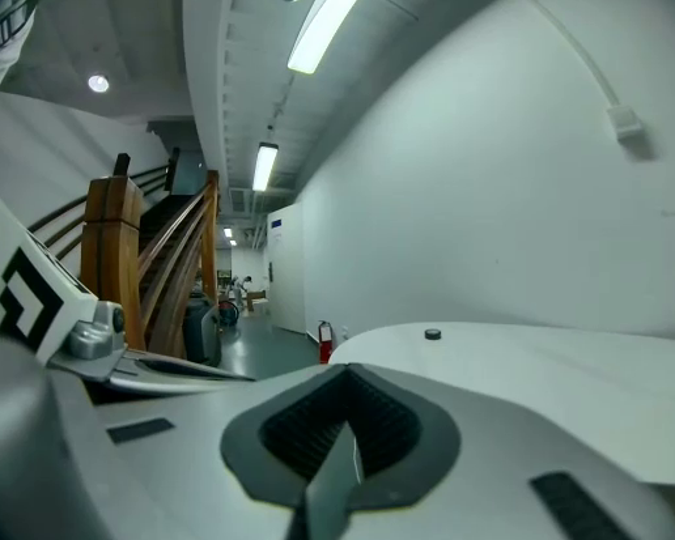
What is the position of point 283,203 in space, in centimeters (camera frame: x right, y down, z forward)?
(-105.7, -128.3, 365.2)

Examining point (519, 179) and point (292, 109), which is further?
point (292, 109)

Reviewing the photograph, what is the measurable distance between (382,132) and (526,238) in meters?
1.054

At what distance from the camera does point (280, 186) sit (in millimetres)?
3028

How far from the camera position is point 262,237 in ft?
14.202

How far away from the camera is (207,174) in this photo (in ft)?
6.994

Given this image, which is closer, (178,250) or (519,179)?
(519,179)

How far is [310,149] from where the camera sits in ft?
7.620

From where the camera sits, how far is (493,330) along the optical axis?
504 mm

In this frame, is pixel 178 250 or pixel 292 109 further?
pixel 292 109

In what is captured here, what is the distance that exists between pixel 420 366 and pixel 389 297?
780 millimetres

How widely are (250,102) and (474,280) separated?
2.224 meters

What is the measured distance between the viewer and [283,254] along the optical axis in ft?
9.713

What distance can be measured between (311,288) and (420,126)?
1.989 m

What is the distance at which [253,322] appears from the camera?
3.492 m

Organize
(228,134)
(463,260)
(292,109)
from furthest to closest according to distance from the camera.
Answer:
(228,134) → (292,109) → (463,260)

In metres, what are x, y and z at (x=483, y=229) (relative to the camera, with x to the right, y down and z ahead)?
(0.545, -0.150, 0.625)

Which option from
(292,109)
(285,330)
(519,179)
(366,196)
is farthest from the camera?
(285,330)

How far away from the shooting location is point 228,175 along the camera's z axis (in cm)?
267.3

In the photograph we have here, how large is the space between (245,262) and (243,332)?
225.9 cm

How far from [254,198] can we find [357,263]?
2566 mm

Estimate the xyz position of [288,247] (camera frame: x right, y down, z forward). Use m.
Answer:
(-0.727, -0.326, 2.879)

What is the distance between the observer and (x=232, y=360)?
1920mm
